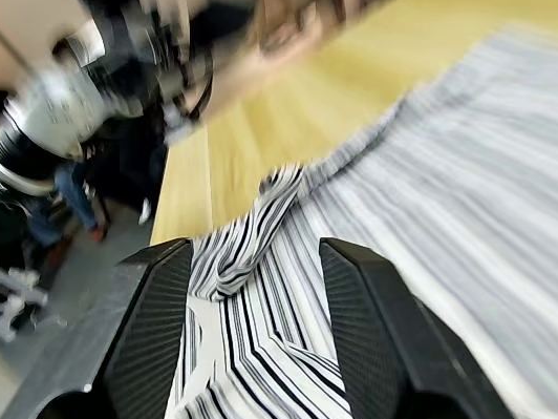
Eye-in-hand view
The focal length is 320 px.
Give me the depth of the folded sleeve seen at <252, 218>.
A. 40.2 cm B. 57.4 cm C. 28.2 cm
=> C
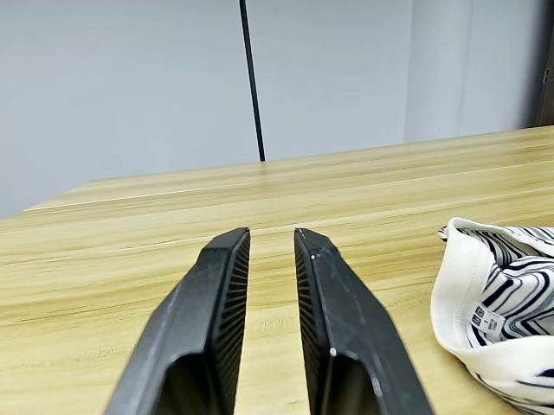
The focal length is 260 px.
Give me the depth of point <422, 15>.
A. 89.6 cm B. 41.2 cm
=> A
